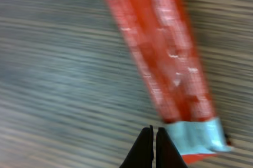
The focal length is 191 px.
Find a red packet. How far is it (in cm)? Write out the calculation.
Position in the image: (162, 49)
Opposite edges: (138, 66), (192, 40)
Size in pixels = sqrt((192 - 138)^2 + (66 - 40)^2) = 60 px
Physical size: about 2.8 cm
Distance from the camera = focal length * physical size / size in pixels = 191 * 2.8 / 60 = 8.9 cm
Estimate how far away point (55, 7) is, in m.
0.09
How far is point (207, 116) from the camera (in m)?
0.09
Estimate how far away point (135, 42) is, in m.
0.09
